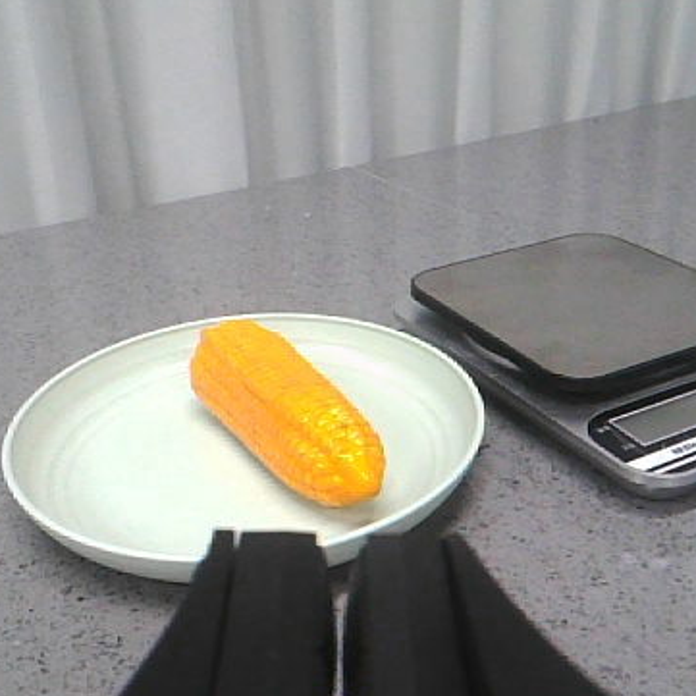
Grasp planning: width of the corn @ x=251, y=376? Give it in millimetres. Approximately 43 mm.
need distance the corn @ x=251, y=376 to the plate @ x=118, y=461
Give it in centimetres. ~7.2 cm
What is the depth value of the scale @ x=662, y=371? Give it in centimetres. Its depth is about 41.1 cm.
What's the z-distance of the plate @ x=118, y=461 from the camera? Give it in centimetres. About 40.9 cm from the camera.
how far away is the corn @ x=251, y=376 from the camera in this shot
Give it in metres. The corn @ x=251, y=376 sits about 0.392 m away.
